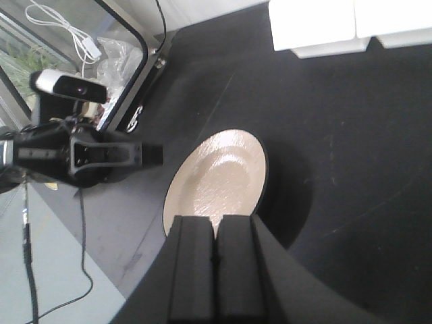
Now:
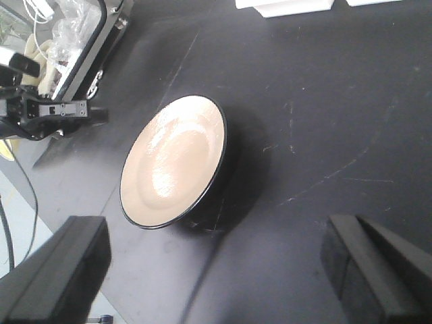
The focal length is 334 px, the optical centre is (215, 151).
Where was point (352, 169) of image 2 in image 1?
[397, 202]
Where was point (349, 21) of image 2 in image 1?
[386, 61]
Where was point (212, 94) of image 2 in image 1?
[251, 127]
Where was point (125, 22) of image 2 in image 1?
[163, 62]
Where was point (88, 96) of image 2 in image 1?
[128, 130]
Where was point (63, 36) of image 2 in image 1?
[107, 74]
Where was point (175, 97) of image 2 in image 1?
[215, 130]
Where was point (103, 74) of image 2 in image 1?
[143, 109]
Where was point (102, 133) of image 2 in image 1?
hidden
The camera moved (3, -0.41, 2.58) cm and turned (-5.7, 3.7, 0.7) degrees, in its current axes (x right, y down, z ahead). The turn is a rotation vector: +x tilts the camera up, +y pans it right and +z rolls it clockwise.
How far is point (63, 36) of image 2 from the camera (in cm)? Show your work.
Match in image 1: (107, 74)
Lens distortion: small
Corrected for the turn = (107, 74) rotated by (5.7, -3.7, -0.7) degrees = (78, 37)
Disparity in x = 78 - 63 = 15 px
Pixels from centre = 78 - 215 = -137 px
Depth = (focal length * move right - pixels from centre * move ahead) / disparity = (334 * 3 - (-137) * 2.58) / 15 = (1002 - (-353.46)) / 15 = 1355.46 / 15 = 90.4 cm
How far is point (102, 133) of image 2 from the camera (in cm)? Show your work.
Match in image 1: hidden, so can't triangulate
Depth: about 78.5 cm
